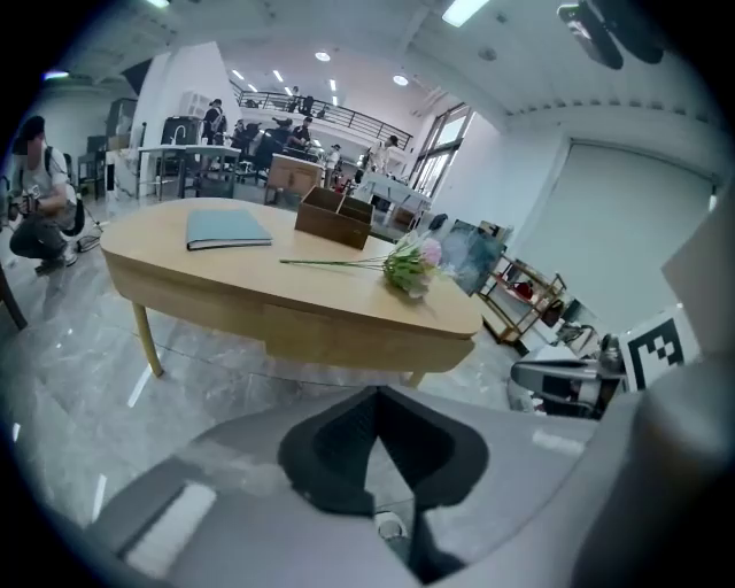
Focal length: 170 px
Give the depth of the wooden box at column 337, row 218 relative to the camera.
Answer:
40.8 cm.
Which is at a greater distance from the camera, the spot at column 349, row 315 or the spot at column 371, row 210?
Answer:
The spot at column 371, row 210.
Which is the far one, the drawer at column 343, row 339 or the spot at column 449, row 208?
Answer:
The spot at column 449, row 208.
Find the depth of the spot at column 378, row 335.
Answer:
26.0 cm.
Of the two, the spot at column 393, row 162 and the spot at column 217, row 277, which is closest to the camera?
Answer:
The spot at column 217, row 277.
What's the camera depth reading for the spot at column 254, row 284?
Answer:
19.4 cm.
